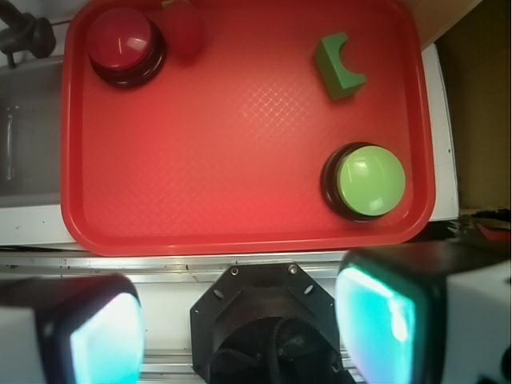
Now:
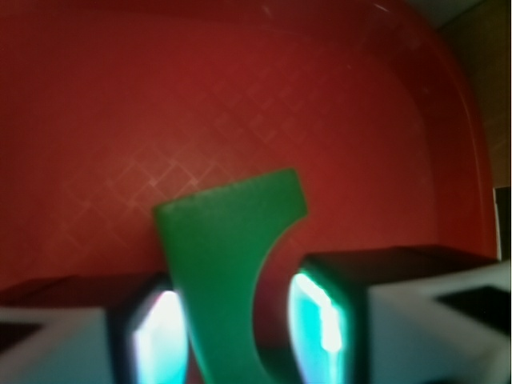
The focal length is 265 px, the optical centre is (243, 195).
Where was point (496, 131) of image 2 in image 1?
[420, 30]
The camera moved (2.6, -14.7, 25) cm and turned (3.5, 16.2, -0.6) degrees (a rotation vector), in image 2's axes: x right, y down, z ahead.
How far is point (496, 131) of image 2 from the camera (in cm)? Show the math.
Same point in image 1: (420, 30)
Lens distortion: too large to triangulate
Depth ≈ 8.7 cm
